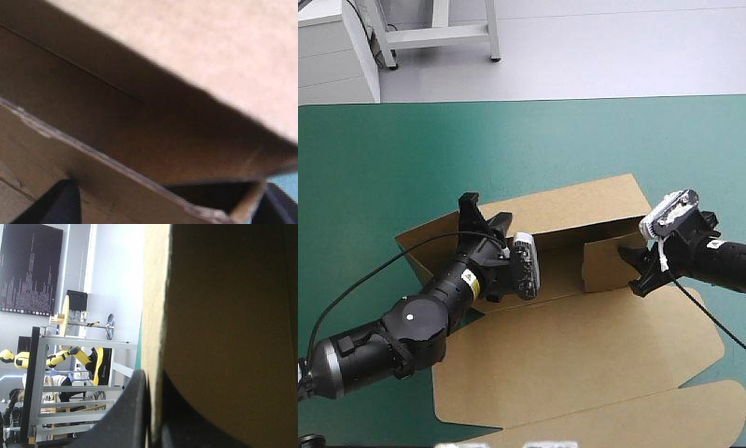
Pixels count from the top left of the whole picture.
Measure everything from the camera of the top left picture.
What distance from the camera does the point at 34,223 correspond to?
93 millimetres

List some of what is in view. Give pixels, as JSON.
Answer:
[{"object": "cover", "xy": [262, 23]}]

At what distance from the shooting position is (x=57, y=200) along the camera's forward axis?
0.10 m

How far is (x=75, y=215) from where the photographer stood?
114 mm

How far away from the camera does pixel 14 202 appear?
0.881ft
